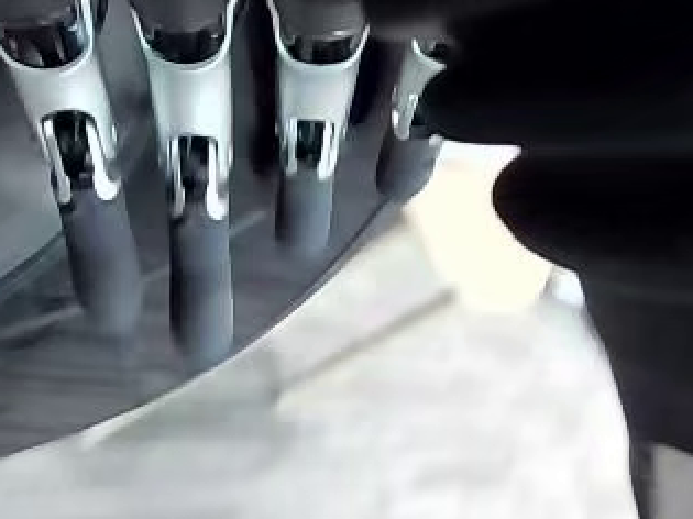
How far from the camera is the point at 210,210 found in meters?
0.160

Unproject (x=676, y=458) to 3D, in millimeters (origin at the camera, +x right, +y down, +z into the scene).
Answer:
(56, 34, 116)

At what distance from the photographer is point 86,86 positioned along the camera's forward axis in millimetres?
118

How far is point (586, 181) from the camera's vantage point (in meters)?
0.079

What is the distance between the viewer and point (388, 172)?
147 mm

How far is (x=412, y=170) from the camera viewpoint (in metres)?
0.143

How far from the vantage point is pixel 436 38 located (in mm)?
79

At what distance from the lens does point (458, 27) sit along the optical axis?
73 mm

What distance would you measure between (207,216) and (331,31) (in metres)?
0.061

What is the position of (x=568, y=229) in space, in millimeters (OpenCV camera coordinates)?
(27, -4, 83)

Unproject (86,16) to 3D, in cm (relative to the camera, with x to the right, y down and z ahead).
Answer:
(-4.3, -4.0, 10.8)

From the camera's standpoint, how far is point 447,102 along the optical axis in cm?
8.3

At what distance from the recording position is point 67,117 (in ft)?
0.398
